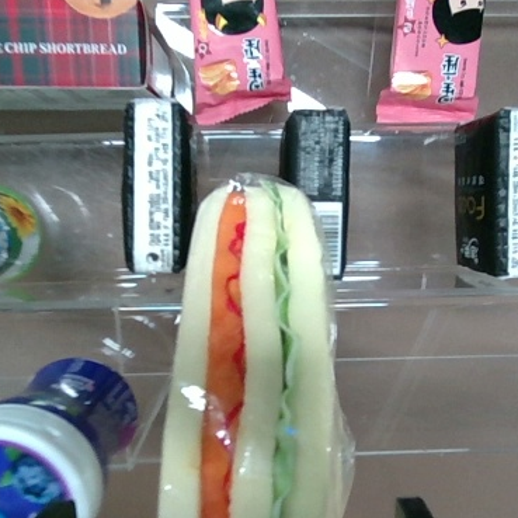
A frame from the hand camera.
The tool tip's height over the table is 9.6 inches.
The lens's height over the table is 15.1 inches.
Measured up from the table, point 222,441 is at 9.0 inches.
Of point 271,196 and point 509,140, point 271,196 is higher.
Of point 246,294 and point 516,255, point 246,294 is higher.
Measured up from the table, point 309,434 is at 9.1 inches.
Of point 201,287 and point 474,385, point 474,385 is lower.
